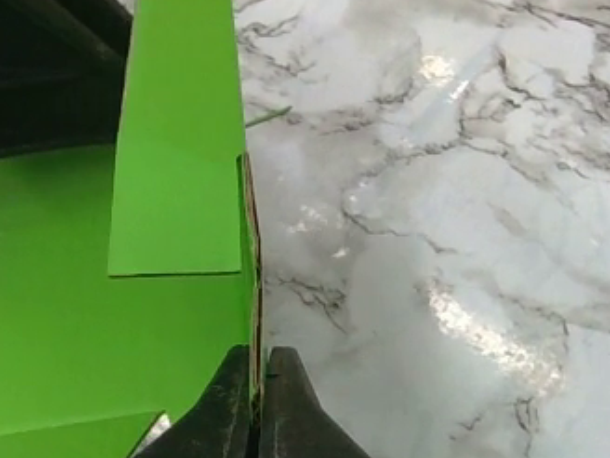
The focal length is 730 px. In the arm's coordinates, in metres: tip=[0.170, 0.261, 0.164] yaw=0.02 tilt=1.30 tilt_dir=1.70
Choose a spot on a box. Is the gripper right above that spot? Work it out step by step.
Box: pixel (49, 302)
Where the gripper would land: (265, 366)
Gap right in the image ~ -0.083 m
Gap up in the image ~ 0.037 m
Image right, in the arm's axes = (cos(yaw), sin(yaw)) = (cos(0.02), sin(0.02)) = (1.000, 0.020)
Image up, in the arm's axes = (-sin(yaw), cos(yaw)) = (-0.020, 1.000)
Move = gap right * image right + gap up * image up = -0.083 * (1.000, 0.020) + 0.037 * (-0.020, 1.000) = (-0.084, 0.035) m
Target = tip + move = (0.170, 0.261) + (-0.084, 0.035) = (0.086, 0.296) m
Length of the move = sqrt((-0.084)**2 + 0.035**2) = 0.091 m
Lined up (within 0.02 m)? 0.091 >= 0.02, so no
